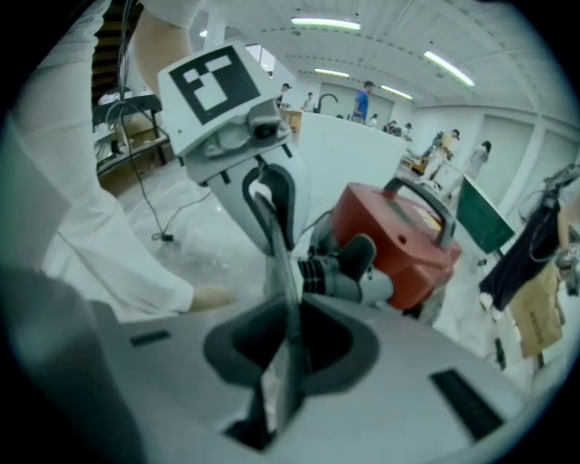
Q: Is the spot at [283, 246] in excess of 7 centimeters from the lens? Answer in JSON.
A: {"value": true}
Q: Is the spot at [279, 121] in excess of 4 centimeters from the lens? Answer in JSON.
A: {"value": true}
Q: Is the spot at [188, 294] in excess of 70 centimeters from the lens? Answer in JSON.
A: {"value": false}
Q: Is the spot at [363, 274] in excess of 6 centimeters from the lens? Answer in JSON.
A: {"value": true}
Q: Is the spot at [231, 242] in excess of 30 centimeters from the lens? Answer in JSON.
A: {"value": true}
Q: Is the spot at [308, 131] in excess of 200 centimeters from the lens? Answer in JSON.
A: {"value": false}
